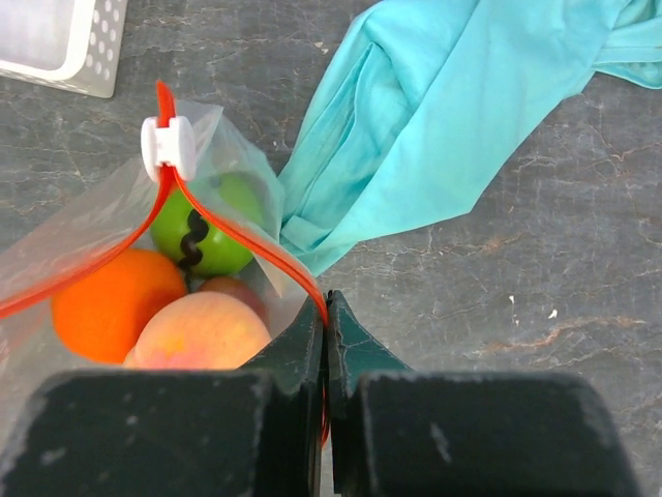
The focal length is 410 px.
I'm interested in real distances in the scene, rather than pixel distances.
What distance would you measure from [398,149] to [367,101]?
0.048 m

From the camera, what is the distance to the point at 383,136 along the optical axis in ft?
1.109

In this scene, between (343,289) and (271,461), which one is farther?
(343,289)

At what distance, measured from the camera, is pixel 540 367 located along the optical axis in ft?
1.303

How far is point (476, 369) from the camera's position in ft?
1.279

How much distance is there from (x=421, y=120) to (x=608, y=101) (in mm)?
201

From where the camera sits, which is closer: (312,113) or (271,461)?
(271,461)

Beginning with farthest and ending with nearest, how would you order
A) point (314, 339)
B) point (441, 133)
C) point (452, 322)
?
point (452, 322), point (441, 133), point (314, 339)

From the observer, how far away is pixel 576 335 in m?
0.398

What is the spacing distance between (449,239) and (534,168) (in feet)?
0.343

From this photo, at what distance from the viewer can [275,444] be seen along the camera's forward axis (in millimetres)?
44

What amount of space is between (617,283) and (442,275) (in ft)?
0.598

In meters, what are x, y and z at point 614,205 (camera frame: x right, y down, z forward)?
(0.276, -0.043, 0.388)

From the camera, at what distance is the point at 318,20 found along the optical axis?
13.35 inches

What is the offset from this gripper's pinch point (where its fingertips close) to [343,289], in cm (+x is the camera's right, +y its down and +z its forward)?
(1.4, 1.9, 21.6)

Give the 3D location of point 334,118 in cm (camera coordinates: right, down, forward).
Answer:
(0.3, -10.9, 33.6)

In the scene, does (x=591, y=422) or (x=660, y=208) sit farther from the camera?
(x=660, y=208)

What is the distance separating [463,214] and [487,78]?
11.7cm

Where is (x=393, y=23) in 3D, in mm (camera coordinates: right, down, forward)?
(48, -172, 304)

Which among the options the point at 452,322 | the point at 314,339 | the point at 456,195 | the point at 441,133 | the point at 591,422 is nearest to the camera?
the point at 591,422

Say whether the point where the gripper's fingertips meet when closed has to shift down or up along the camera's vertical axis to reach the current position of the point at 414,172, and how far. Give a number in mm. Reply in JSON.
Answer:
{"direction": "up", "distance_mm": 81}

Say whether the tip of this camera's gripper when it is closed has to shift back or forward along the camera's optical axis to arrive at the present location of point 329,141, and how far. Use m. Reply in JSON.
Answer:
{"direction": "forward", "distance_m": 0.189}

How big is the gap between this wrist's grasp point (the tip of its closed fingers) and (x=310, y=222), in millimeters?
185

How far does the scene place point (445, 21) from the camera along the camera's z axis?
308 mm

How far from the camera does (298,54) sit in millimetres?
340

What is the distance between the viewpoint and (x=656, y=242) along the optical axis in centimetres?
39.7

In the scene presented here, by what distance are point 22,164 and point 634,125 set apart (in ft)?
1.792
